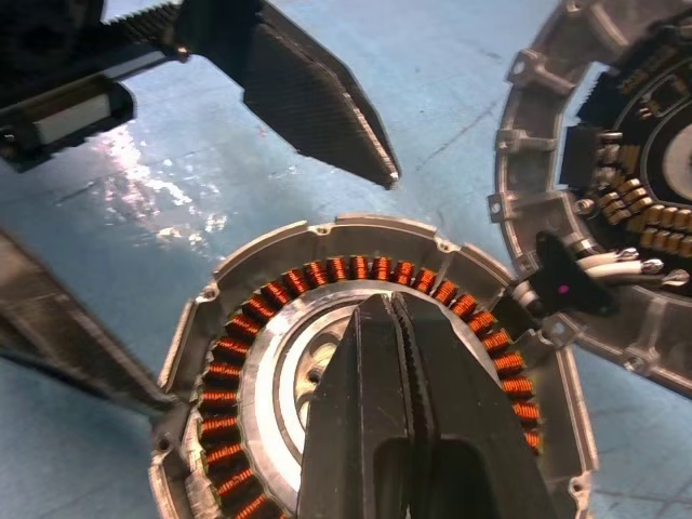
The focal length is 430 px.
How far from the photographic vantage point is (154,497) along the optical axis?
107 mm

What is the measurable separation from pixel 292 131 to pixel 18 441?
10.9 cm

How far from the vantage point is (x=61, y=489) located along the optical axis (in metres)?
0.107

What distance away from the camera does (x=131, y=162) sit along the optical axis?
0.554 ft

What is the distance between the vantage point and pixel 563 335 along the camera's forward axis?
0.333 feet

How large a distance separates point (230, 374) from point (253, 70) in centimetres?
7.7

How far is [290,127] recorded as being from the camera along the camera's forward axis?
11.5 cm

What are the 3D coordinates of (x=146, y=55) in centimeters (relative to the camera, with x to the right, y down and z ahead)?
(-5.1, -5.3, 11.0)

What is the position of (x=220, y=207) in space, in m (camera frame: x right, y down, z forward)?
(-0.046, -0.020, 0.161)

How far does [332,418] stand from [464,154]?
0.154m

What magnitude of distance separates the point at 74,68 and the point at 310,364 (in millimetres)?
88

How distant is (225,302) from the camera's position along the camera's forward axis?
11.1 cm

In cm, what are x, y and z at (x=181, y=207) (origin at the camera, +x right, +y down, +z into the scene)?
(-6.0, -2.0, 15.9)

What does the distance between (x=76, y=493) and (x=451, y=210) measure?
149mm

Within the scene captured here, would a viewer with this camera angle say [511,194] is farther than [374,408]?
Yes

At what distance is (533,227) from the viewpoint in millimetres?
107

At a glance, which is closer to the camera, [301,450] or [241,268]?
[301,450]

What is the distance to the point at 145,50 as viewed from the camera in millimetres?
108

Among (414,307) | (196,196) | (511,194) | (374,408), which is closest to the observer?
(374,408)

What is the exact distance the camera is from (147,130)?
0.179m

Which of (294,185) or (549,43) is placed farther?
(294,185)

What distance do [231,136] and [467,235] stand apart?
0.106 meters

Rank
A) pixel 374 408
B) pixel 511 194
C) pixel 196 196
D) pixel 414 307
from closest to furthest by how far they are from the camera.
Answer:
pixel 374 408 < pixel 414 307 < pixel 511 194 < pixel 196 196
